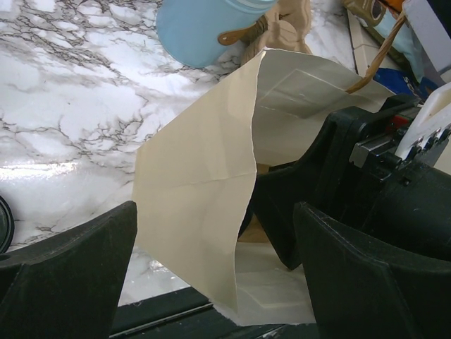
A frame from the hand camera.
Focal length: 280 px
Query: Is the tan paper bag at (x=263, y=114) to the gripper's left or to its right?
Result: right
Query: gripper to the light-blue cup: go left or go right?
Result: left
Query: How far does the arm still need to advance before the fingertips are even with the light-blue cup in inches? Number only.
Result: 10.4
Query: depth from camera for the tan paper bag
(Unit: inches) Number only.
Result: 7.7
